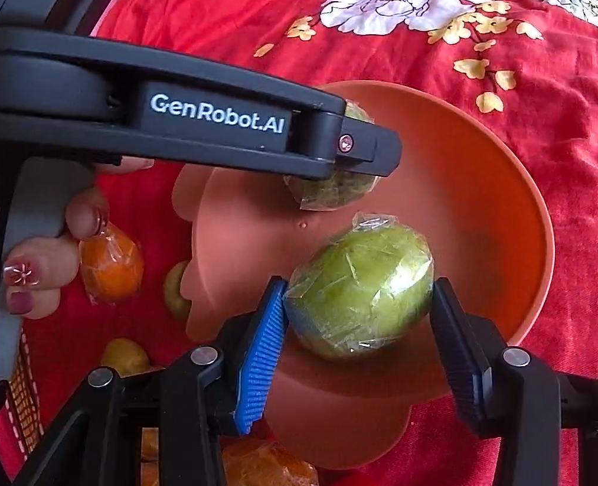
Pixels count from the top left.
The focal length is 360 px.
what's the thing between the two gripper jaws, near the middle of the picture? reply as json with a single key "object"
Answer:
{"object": "green fruit wrapped in clear plastic"}
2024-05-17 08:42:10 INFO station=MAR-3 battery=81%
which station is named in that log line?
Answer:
station MAR-3
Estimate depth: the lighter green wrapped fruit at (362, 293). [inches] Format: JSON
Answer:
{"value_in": 3.9}
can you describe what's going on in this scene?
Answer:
a hand-held gripper is reaching over an orange-pink bowl and has its jaws around a plastic-wrapped green fruit. another wrapped item sits in the bowl, and more produce lies around it on a red cloth with a floral pattern. someone's fingers with painted nails are visible on the left.
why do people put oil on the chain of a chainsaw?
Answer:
oil cuts down friction and heat so the chain runs smoothly and wears out more slowly.
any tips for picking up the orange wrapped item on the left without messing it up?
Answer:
grip it gently around its sides so you don't squash it or tear the plastic wrap.
